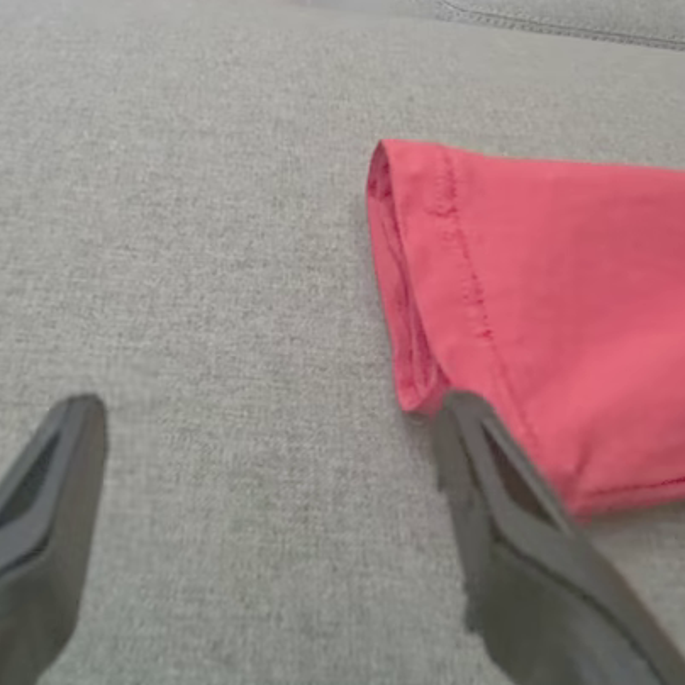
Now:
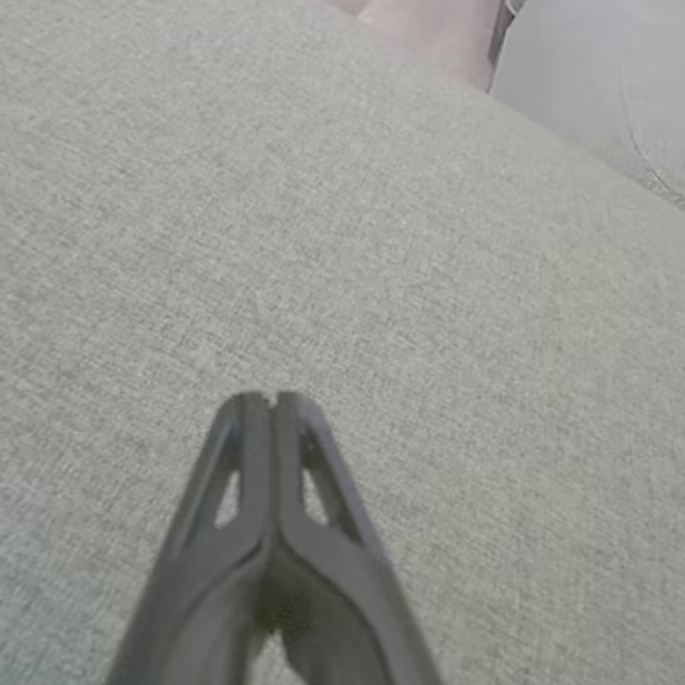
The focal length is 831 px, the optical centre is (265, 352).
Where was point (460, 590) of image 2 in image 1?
[225, 456]
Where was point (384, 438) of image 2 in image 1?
[118, 348]
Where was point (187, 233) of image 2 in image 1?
out of view
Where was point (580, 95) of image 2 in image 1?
out of view
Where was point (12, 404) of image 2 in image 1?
out of view
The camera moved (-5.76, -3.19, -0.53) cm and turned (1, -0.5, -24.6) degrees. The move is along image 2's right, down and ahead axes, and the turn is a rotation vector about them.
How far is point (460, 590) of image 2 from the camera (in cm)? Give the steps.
Match in image 1: (225, 456)
Lens distortion: small
Without the rotation = (225, 456) rotated by (-1, 0.5, 24.6) degrees = (189, 446)
Parallax in x = 189 - 460 = -271 px
Pixels from centre = 189 - 265 = -76 px
Depth = (focal length * move right - pixels from centre * move ahead) / parallax = (831 * (-5.76) - (-76) * (-0.53)) / (-271) = (-4786.56 - 40.28) / (-271) = -4826.84 / (-271) = 17.8 cm
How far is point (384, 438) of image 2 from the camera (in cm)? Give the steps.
Match in image 1: (118, 348)
Lens distortion: small
Without the rotation = (118, 348) rotated by (-1, 0.5, 24.6) degrees = (137, 303)
Parallax in x = 137 - 384 = -247 px
Pixels from centre = 137 - 265 = -128 px
Depth = (focal length * move right - pixels from centre * move ahead) / parallax = (831 * (-5.76) - (-128) * (-0.53)) / (-247) = (-4786.56 - 67.84) / (-247) = -4854.4 / (-247) = 19.7 cm
